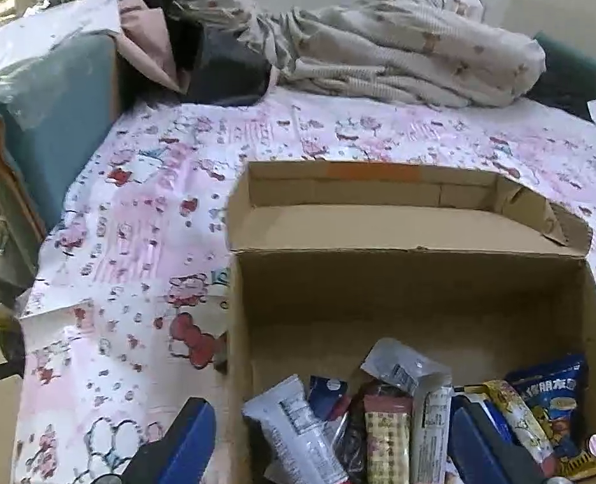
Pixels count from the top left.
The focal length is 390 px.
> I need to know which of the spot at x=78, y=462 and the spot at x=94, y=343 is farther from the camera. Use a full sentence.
Checking the spot at x=78, y=462 against the spot at x=94, y=343, the farther from the camera turns out to be the spot at x=94, y=343.
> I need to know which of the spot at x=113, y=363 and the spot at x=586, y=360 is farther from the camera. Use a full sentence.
Checking the spot at x=113, y=363 against the spot at x=586, y=360, the farther from the camera turns out to be the spot at x=113, y=363.
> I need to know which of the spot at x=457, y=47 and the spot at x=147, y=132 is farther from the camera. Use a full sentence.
Checking the spot at x=457, y=47 against the spot at x=147, y=132, the farther from the camera turns out to be the spot at x=457, y=47.
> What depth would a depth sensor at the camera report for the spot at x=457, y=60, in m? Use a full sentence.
Measured from the camera, the spot at x=457, y=60 is 0.887 m away.
